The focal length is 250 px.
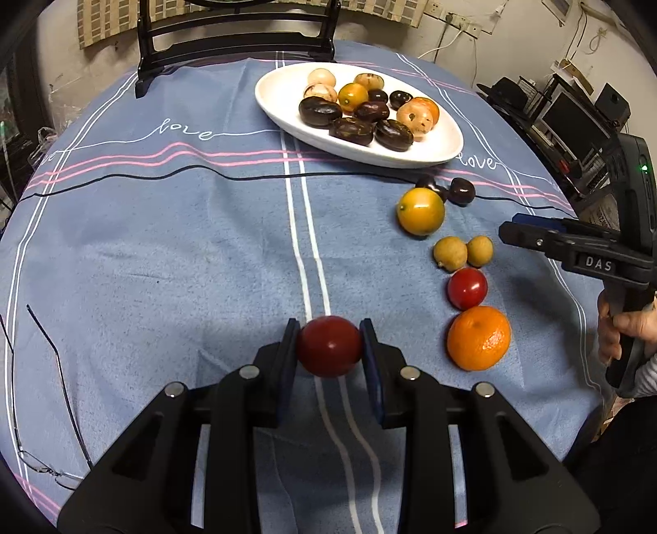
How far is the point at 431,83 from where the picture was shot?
0.40 meters

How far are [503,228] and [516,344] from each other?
100 millimetres

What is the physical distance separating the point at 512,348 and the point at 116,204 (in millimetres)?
357

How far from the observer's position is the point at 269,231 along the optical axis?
0.18 meters

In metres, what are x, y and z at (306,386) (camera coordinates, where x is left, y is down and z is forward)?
(0.012, 0.070, 0.128)

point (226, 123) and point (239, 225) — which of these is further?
point (226, 123)

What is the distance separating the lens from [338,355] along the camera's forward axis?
101 mm

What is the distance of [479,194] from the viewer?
251mm

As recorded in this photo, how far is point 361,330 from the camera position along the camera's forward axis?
112mm

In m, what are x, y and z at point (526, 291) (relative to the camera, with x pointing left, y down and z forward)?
(-0.197, 0.031, 0.192)

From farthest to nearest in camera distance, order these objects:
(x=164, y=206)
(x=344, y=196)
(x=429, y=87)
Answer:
1. (x=429, y=87)
2. (x=344, y=196)
3. (x=164, y=206)

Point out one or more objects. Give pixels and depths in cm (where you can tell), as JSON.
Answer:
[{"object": "mandarin", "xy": [478, 338], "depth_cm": 13.1}, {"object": "blue tablecloth", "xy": [164, 247], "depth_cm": 15.1}, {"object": "yellow-orange fruit", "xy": [420, 210], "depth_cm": 17.8}, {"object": "thin black cable", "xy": [164, 176]}, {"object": "red tomato", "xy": [329, 346], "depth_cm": 10.1}, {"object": "white oval plate", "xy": [283, 88], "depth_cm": 26.6}]

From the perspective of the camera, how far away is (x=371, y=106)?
0.760ft

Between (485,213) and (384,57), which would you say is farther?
(384,57)

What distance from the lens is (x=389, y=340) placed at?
0.497 ft

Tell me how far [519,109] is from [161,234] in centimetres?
147.7

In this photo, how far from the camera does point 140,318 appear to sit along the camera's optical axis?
0.408 ft

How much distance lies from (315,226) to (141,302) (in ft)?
0.45
